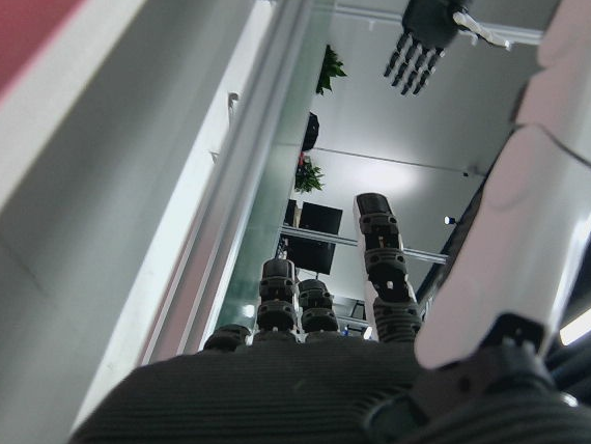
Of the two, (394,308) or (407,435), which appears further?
(394,308)

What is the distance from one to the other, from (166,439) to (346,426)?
0.028m

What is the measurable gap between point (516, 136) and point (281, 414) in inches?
2.29

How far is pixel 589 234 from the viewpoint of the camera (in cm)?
7.4

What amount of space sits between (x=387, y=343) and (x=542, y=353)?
34mm

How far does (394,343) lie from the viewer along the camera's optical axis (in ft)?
0.326

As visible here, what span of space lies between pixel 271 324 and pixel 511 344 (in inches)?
5.41

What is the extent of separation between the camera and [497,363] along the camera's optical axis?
6.8 cm

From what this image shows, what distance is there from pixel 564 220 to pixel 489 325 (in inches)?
0.74

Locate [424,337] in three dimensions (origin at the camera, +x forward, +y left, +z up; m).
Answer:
(0.080, -0.021, -0.019)

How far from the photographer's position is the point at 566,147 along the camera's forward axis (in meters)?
0.072

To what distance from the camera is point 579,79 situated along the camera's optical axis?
0.073m

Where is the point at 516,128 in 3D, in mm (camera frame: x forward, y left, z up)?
(79, -36, 15)

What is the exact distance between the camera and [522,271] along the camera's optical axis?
0.070 metres

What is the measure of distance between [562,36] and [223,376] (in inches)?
3.15

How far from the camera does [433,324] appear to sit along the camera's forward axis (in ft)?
0.259

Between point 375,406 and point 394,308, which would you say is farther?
point 394,308

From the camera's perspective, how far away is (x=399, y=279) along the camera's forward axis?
0.191 m

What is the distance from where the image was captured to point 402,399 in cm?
7.8

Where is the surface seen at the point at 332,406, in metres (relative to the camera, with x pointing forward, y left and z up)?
(0.078, -0.006, -0.030)

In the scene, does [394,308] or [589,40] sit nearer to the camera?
[589,40]
